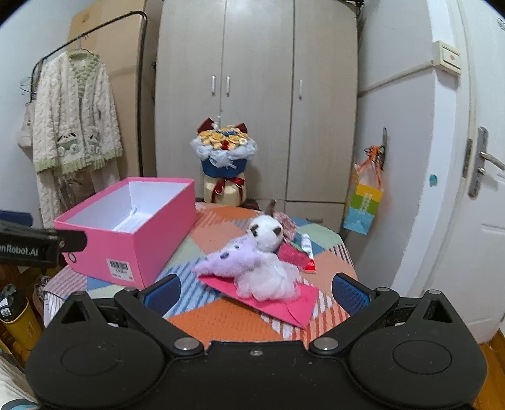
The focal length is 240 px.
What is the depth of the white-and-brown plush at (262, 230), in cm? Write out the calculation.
True size ≈ 7.4 cm
Endpoints: (249, 222), (280, 242)
Apparent size = sqrt((280 - 249)^2 + (242 - 222)^2) = 37 px
Depth = focal length * true size / apparent size = 240 * 7.4 / 37 = 48.0 cm
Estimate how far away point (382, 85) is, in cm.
79.5
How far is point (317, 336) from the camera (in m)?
0.297
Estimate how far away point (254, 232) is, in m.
0.455
